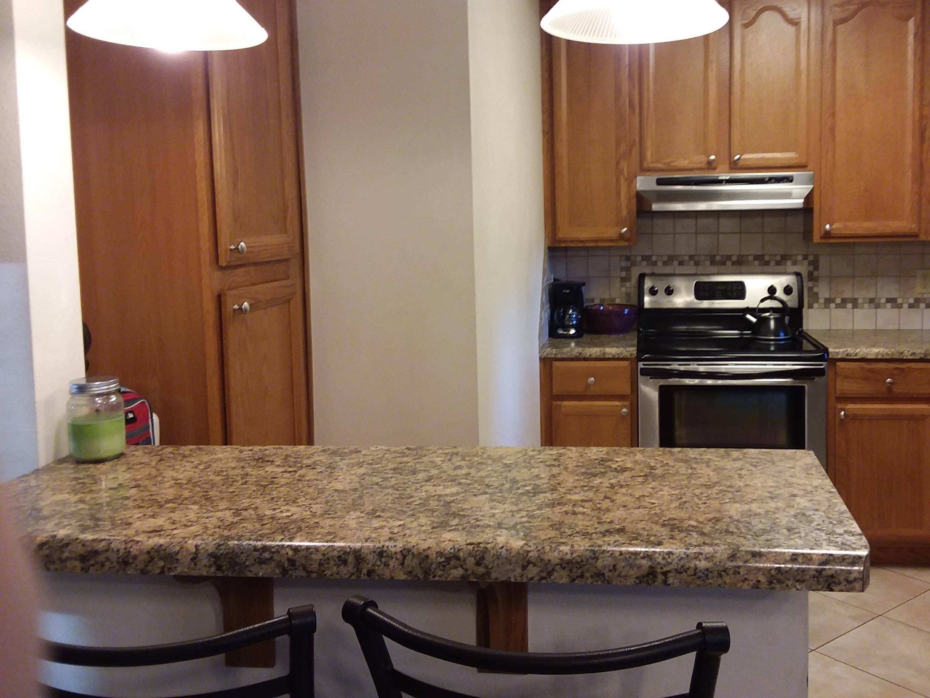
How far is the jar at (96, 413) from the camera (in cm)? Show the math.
Edge pixels: (97, 375), (97, 461)
True size ~ 14.3 cm
Size in pixels = 461 - 375 = 86 px
Focal length ~ 880 px
Depth = focal length * true size / size in pixels = 880 * 14.3 / 86 = 146.3 cm
